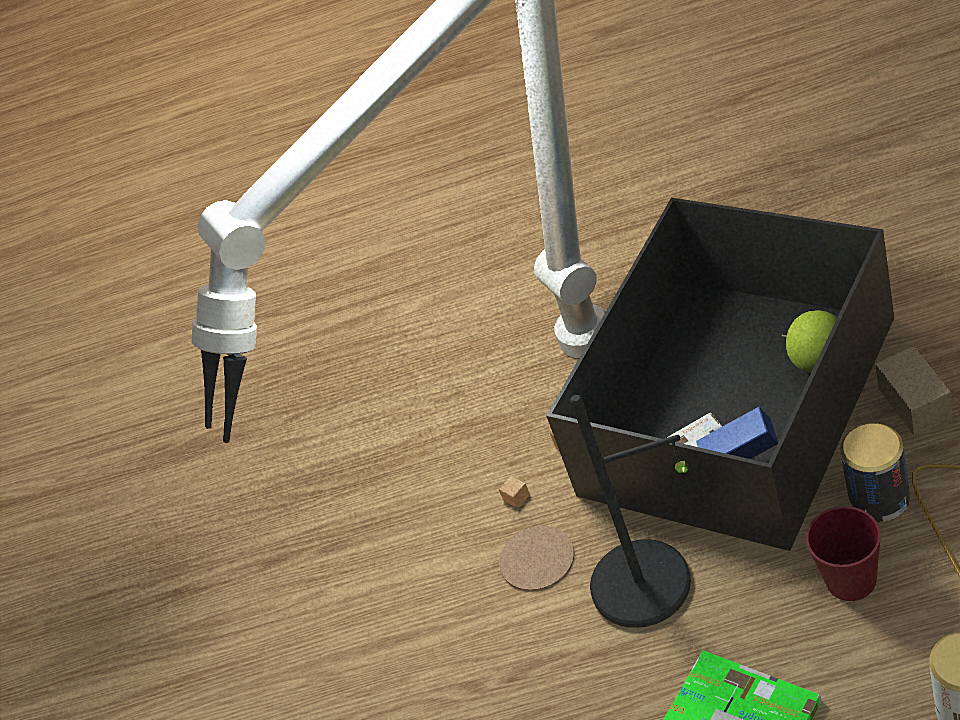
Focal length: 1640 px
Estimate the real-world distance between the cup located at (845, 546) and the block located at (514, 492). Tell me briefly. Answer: Around 44 centimetres, point to point.
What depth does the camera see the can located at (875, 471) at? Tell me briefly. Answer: Approximately 195 centimetres.
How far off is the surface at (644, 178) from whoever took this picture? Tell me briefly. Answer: It's about 256 centimetres away.
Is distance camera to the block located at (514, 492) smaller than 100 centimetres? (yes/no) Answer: No.
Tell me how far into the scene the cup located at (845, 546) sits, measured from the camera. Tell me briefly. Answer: The camera is 198 centimetres from the cup located at (845, 546).
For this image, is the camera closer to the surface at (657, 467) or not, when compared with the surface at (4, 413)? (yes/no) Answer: Yes.
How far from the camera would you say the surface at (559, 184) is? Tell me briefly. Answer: That's 214 centimetres.
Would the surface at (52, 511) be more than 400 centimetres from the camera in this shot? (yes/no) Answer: No.
